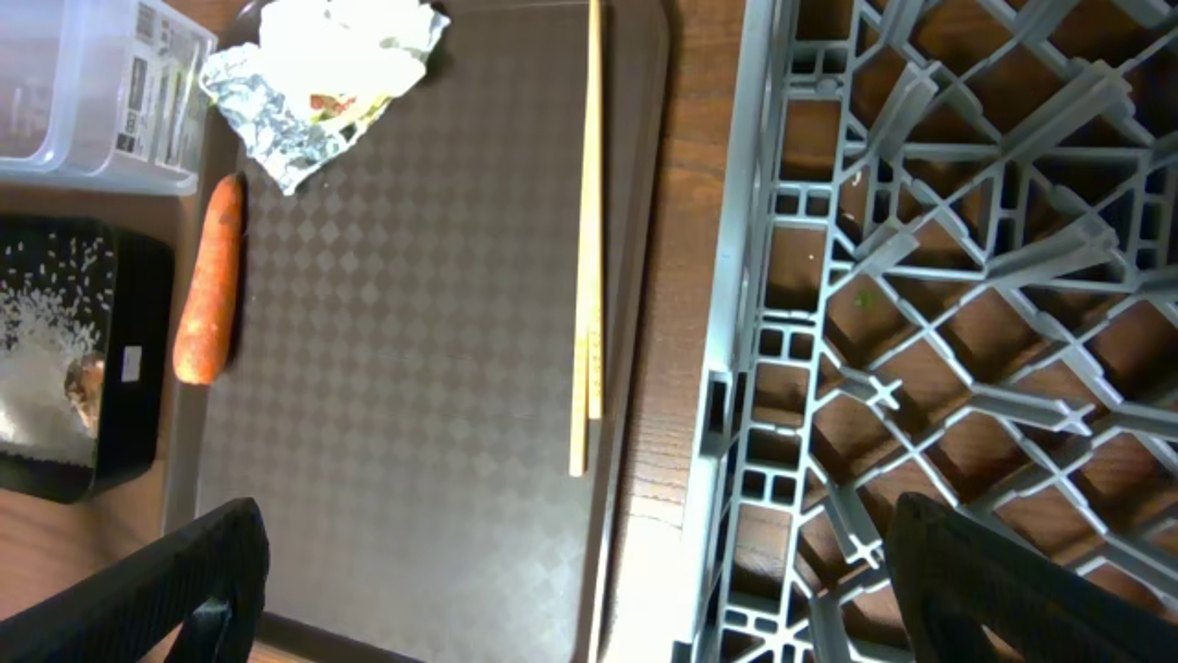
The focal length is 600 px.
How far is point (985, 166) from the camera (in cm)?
26.0
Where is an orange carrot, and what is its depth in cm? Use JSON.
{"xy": [207, 321], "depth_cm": 36.9}
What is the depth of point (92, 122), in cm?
32.9
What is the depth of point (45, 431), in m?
0.439
